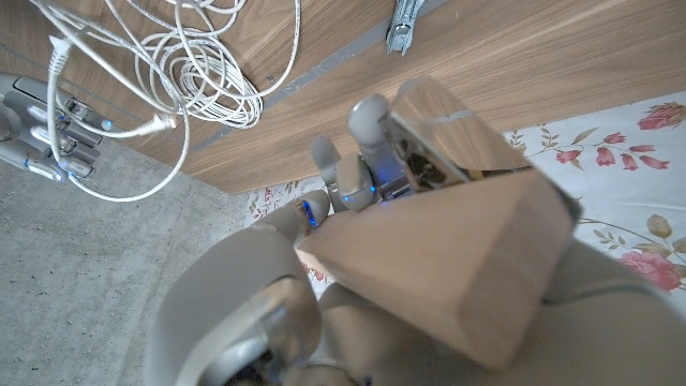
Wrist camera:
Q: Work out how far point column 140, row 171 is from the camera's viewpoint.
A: It's 77.3cm away.
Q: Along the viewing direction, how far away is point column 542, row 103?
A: The depth is 36.4cm.
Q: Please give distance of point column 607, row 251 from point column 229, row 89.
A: Around 61.0cm.
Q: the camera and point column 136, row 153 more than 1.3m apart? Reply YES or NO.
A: NO
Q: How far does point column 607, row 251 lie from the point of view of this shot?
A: It's about 30.4cm away.
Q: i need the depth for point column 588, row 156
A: Roughly 34.8cm.
